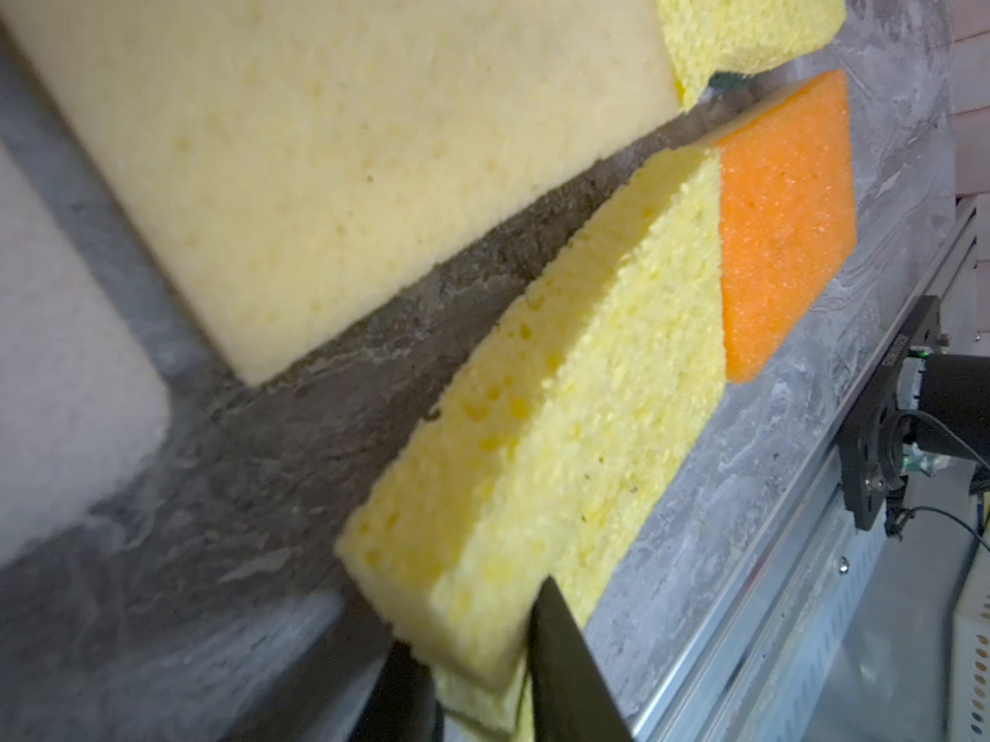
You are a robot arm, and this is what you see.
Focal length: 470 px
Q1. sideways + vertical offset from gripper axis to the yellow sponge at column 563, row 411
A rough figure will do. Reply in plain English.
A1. In its own frame, the gripper should go toward the yellow sponge at column 563, row 411 by 1 centimeter right and 4 centimeters up.

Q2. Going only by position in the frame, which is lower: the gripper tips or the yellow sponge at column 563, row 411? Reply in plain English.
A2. The gripper tips are lower in the frame.

